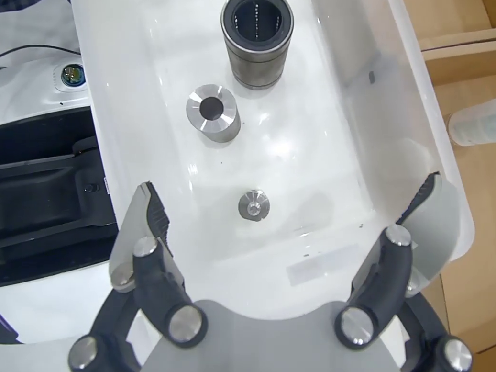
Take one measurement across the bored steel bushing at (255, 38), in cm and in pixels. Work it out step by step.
Physical size ≈ 4.5 cm
Opposite edges: (224, 38), (290, 38)
Size in the image = 290 - 224 = 66 px
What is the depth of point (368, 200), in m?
0.229
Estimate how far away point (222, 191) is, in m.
0.219
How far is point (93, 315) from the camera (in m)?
0.416
